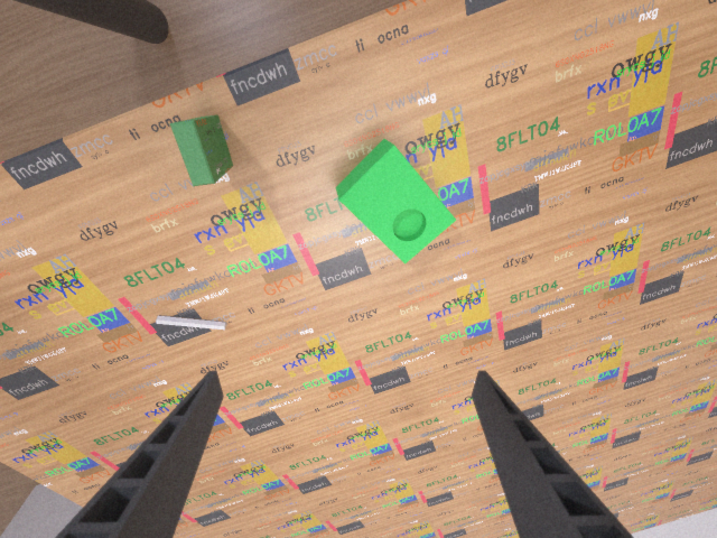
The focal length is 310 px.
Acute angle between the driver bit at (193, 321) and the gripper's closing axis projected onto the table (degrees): 13
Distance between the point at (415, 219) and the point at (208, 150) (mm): 144
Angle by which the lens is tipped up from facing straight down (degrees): 30
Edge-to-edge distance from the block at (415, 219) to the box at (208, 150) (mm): 75
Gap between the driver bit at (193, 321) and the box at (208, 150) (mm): 137
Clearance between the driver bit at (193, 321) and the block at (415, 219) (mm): 158
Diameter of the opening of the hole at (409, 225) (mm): 25
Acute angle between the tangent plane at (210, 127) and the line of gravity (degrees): 0
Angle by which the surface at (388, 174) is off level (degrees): 0
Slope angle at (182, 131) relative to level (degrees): 0
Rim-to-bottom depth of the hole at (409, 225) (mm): 8
